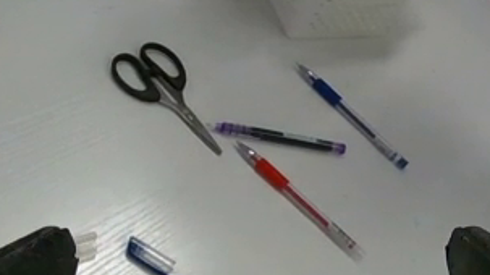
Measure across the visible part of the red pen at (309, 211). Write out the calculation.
Real span: about 13.1 cm
Opposite edges: (236, 143), (358, 256)
Span in pixels = sqrt((358 - 236)^2 + (256 - 143)^2) = 166 px
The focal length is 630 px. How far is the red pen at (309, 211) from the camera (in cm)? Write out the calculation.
Distance = focal length * real span / span in pixels = 630 * 13.1 / 166 = 49.7 cm
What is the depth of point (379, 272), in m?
0.493
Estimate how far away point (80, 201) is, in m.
0.433
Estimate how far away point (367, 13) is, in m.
0.617
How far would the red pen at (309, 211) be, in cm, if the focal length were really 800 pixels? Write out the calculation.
Distance = focal length * real span / span in pixels = 800 * 13.1 / 166 = 63.1 cm
